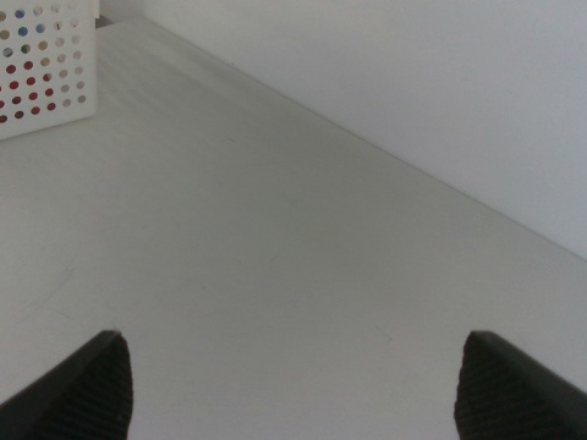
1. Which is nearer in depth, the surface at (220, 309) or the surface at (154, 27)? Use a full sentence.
Out of the surface at (220, 309) and the surface at (154, 27), closest to the camera is the surface at (220, 309).
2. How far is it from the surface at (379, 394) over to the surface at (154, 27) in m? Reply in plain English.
Straight-line distance, the surface at (379, 394) to the surface at (154, 27): 0.610 metres.
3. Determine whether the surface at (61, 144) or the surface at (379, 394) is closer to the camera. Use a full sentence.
In the depth comparison of the surface at (61, 144) and the surface at (379, 394), the closer one is the surface at (379, 394).
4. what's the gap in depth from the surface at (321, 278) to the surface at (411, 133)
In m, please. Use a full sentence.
The difference in camera distance, the surface at (411, 133) minus the surface at (321, 278), is 0.131 metres.
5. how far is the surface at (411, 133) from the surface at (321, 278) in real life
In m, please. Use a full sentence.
In the real scene, the surface at (321, 278) and the surface at (411, 133) are separated by 0.216 metres, point to point.
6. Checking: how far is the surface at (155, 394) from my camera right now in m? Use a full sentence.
The surface at (155, 394) has a depth from the camera of 0.359 metres.
